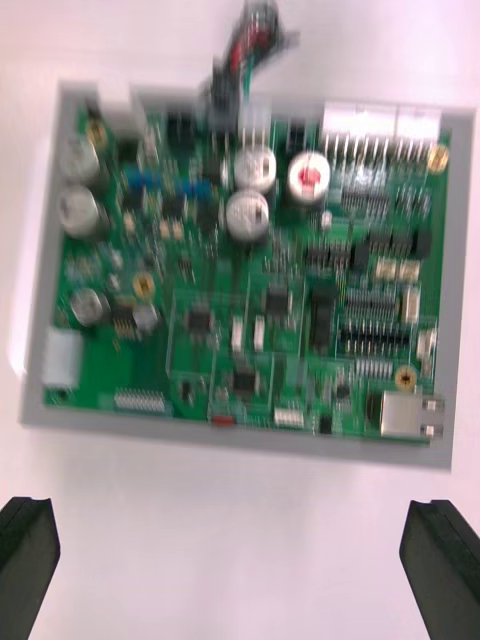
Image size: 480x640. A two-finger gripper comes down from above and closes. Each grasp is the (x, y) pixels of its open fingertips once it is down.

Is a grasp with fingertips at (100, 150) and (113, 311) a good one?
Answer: No

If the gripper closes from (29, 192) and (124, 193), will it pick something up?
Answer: Yes

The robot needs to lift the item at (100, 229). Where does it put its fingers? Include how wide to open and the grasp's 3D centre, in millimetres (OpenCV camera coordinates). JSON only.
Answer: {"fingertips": [[72, 266], [82, 110]], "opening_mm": 71, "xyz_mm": [-71, -60, 177]}

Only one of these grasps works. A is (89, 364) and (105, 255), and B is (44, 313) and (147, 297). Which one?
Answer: B

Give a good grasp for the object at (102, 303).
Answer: [[60, 284], [127, 331]]

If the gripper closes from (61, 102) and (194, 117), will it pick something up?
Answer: Yes

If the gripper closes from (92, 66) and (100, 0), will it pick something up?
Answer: No

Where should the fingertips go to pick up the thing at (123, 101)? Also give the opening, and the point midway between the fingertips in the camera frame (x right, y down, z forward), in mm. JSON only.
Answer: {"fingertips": [[88, 103], [167, 115]], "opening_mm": 37, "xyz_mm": [-48, -95, 174]}

